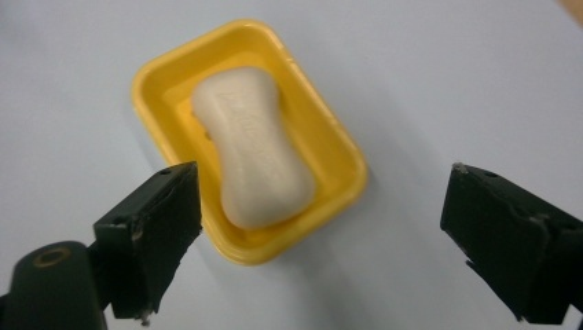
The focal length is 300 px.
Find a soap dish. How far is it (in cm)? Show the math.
Location: (244, 44)
Edge pixels: (190, 43), (309, 233)
Apparent size = √((309 − 190)² + (233 − 43)²) = 224 px
True size ≈ 12.8 cm
Distance from the camera = focal length × true size ÷ apparent size = 300 × 12.8 ÷ 224 = 17.1 cm
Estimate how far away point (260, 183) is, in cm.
15.3
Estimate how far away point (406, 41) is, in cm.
23.3
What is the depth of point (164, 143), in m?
0.161
